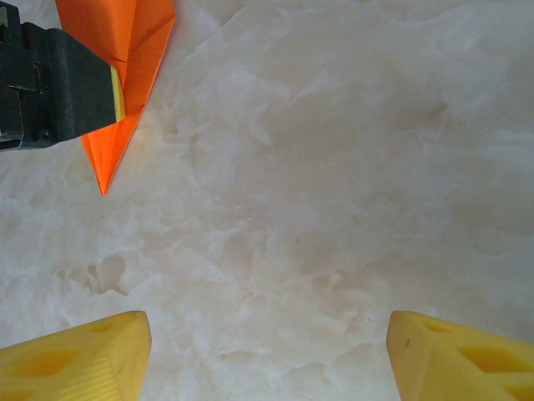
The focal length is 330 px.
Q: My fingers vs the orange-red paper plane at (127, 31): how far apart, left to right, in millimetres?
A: Around 104 millimetres to the left.
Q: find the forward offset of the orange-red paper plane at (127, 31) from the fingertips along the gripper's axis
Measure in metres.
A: Around 0.205 metres forward.
